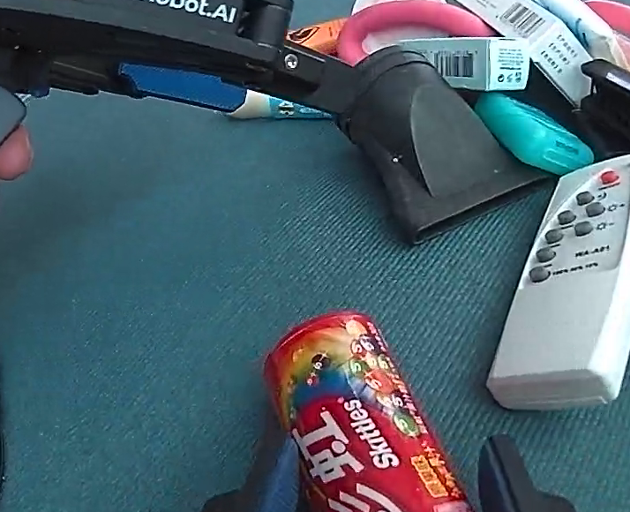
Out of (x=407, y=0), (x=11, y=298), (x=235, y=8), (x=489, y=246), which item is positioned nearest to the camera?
(x=235, y=8)

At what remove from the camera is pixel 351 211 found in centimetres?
21.7

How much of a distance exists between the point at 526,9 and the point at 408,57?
0.238 ft

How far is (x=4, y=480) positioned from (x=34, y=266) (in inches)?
4.26

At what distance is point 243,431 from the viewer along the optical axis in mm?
149

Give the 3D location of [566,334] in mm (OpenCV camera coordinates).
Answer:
(65, 19, 129)

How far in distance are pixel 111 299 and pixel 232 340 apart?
0.191 feet

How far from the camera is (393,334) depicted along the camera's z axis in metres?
0.17

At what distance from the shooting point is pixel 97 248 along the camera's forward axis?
227 mm

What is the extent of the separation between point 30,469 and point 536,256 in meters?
0.18

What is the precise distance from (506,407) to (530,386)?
0.055 feet

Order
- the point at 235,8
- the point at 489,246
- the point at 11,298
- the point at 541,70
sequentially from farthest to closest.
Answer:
1. the point at 541,70
2. the point at 11,298
3. the point at 489,246
4. the point at 235,8

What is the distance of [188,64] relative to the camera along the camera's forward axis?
0.421 ft

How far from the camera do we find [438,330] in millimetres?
166

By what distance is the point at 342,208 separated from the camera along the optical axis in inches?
8.64

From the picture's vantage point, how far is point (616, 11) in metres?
0.26

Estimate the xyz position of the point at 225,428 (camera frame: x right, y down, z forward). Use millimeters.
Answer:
(-27, 49, 151)

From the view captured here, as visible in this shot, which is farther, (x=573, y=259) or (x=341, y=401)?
(x=573, y=259)

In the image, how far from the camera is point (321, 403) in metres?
0.12

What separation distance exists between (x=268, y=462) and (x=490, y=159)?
0.498ft

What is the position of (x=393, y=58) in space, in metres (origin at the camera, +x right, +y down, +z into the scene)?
(0.030, -0.081, 0.210)

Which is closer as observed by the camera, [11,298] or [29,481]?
[29,481]

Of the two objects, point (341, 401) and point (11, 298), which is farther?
point (11, 298)
